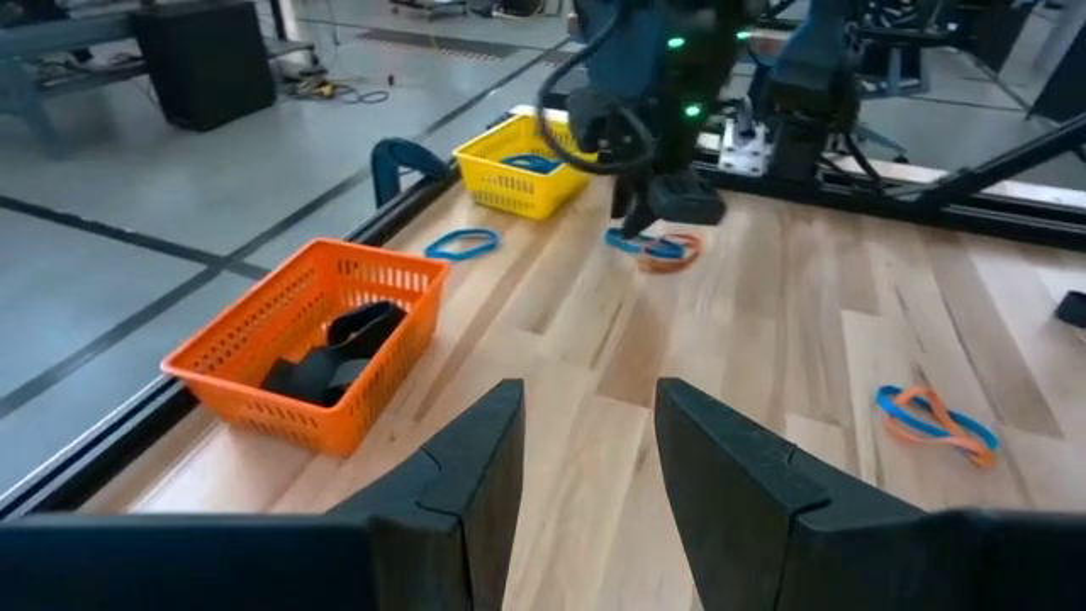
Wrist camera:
Operator: Which side edge of the image is the orange basket seen at (336, 277) not close to, left or right?
Robot: Right.
Operator: Suppose the image is mirrored across its horizontal midline. Is the orange basket seen at (336, 277) then right or left of centre?
Robot: Left.
